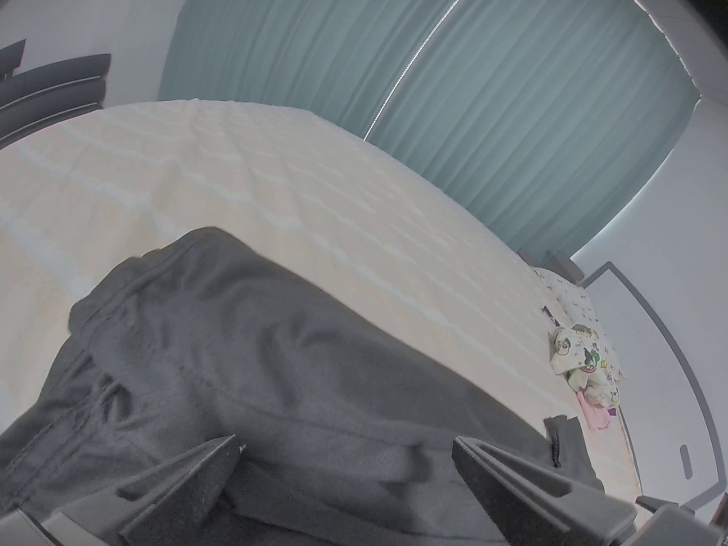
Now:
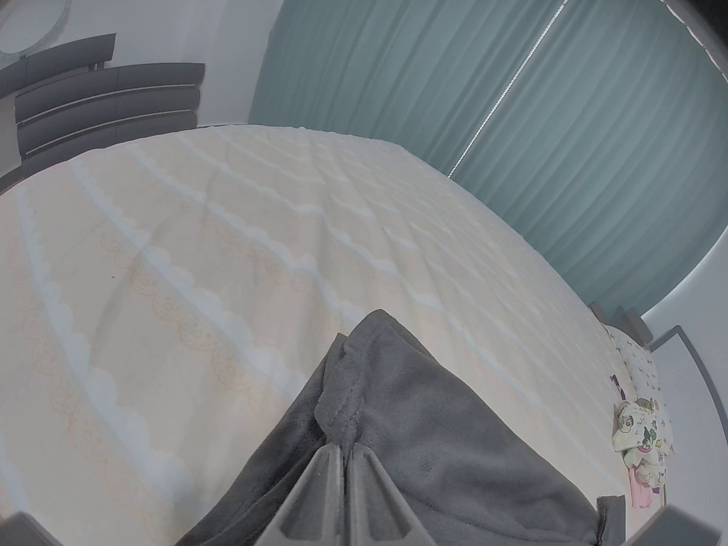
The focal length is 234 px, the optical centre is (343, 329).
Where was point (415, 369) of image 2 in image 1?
[241, 274]
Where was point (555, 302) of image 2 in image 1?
[473, 241]
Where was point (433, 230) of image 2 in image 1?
[317, 171]
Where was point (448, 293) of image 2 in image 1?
[320, 218]
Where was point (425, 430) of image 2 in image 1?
[246, 335]
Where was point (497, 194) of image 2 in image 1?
[415, 152]
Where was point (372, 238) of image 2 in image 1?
[233, 176]
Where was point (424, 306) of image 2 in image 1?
[282, 227]
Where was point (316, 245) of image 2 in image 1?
[163, 186]
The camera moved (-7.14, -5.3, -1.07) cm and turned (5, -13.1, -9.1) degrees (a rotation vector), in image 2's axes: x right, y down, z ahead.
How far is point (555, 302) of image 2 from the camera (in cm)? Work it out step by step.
Match in image 1: (473, 241)
Lens distortion: too large to triangulate
Estimated depth ≈ 51.0 cm
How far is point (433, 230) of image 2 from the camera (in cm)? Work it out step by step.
Match in image 1: (317, 171)
Lens distortion: too large to triangulate
Estimated depth ≈ 34.6 cm
